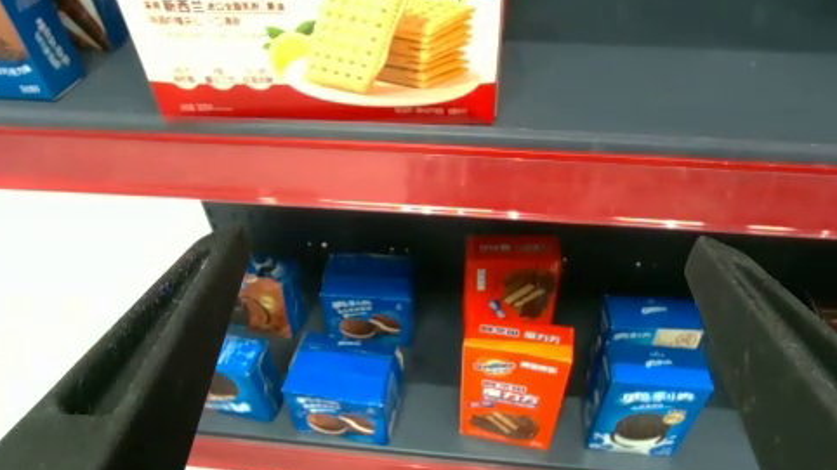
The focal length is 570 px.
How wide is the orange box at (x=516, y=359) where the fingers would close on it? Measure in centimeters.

11.5 cm

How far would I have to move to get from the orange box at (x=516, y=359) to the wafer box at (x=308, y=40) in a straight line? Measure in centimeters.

41.1 cm

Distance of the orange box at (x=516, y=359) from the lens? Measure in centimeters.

61.9 cm

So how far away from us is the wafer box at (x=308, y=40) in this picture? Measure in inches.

12.2 in

